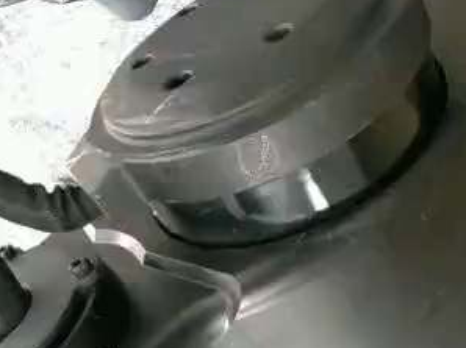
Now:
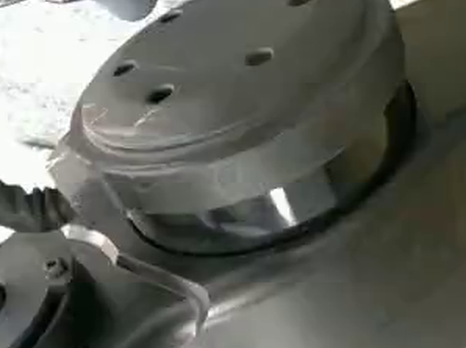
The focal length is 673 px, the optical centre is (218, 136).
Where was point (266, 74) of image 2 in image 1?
[286, 48]
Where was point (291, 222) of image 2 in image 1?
[320, 205]
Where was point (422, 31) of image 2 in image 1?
[446, 9]
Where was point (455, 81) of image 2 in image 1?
out of view
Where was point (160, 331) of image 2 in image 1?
[191, 327]
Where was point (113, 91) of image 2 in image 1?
[131, 83]
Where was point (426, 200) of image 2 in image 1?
[464, 175]
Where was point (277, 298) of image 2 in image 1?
[312, 285]
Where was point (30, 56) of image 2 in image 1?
[58, 90]
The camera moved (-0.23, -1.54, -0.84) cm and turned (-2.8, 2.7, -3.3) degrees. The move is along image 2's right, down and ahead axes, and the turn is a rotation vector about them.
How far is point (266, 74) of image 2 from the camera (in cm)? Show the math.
Same point in image 1: (286, 48)
Lens distortion: small
With the camera's turn undone = (286, 48) rotated by (2.8, -2.7, 3.3) degrees = (260, 18)
Parallax in y = 18 − 74 = -56 px
Pixels from centre = 18 − 136 = -118 px
Depth = (focal length × move down − pixels from centre × move ahead) ÷ parallax = (673 × (-1.54) − (-118) × (-0.84)) ÷ (-56) = (-1036.42 − 99.12) ÷ (-56) = -1135.54 ÷ (-56) = 20.3 cm
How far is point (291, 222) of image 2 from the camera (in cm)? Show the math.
Same point in image 1: (320, 205)
Lens distortion: small
With the camera's turn undone = (320, 205) rotated by (2.8, -2.7, 3.3) degrees = (284, 176)
Parallax in y = 176 − 222 = -46 px
Pixels from centre = 176 − 136 = 40 px
Depth = (focal length × move down − pixels from centre × move ahead) ÷ parallax = (673 × (-1.54) − 40 × (-0.84)) ÷ (-46) = (-1036.42 − (-33.6)) ÷ (-46) = -1002.82 ÷ (-46) = 21.8 cm
